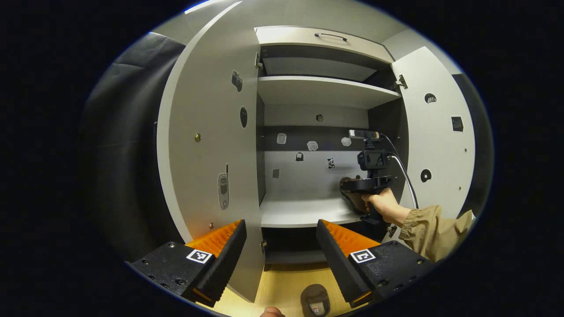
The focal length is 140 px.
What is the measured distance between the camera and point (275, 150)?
581 millimetres

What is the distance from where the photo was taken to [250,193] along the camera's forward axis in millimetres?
274

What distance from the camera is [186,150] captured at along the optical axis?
0.090m

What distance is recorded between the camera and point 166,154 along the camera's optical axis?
0.231 ft

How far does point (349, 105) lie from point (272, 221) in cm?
58.5

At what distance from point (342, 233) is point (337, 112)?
565mm

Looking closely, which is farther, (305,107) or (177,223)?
(305,107)

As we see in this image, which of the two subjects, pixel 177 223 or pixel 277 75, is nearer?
pixel 177 223

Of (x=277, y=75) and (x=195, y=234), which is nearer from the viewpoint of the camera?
(x=195, y=234)

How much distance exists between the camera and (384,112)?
1.367ft

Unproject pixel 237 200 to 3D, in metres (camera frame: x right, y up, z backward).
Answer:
(-0.070, -0.072, -0.199)

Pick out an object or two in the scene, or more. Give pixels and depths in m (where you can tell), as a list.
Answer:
- shoe cabinet (324, 90): 0.394 m
- wooden floor (286, 286)

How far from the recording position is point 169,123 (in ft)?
0.223

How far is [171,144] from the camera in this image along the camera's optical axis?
73mm

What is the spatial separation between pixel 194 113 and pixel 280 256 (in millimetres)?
540

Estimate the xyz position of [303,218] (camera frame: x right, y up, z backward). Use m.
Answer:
(0.063, -0.202, -0.390)

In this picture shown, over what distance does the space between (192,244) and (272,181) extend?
1.701 feet

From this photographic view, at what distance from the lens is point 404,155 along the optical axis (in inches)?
12.85
